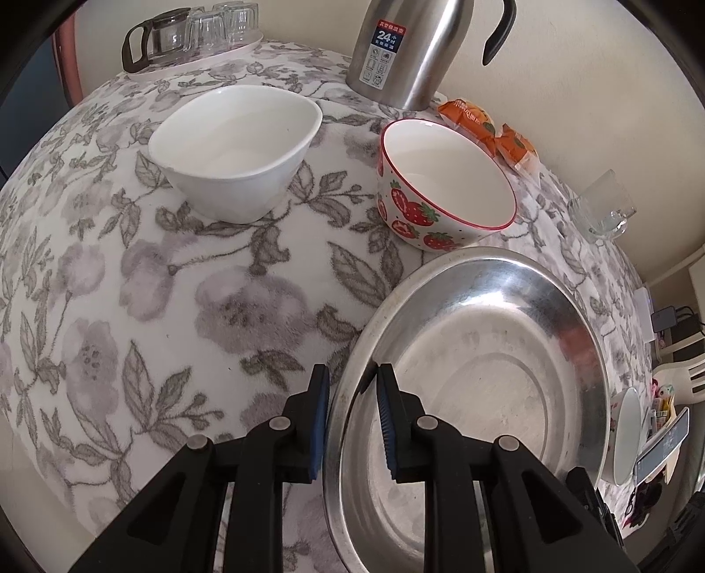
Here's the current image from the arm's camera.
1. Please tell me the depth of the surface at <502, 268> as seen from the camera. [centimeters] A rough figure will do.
15
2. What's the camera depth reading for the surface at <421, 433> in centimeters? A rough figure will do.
7
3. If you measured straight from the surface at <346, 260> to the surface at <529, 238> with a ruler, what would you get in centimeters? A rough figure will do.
22
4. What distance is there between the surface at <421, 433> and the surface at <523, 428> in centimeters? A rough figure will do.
14
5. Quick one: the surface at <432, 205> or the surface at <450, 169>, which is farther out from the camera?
surface at <450, 169>
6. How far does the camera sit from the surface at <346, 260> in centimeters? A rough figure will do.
19
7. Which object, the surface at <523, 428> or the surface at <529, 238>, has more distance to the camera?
surface at <529, 238>
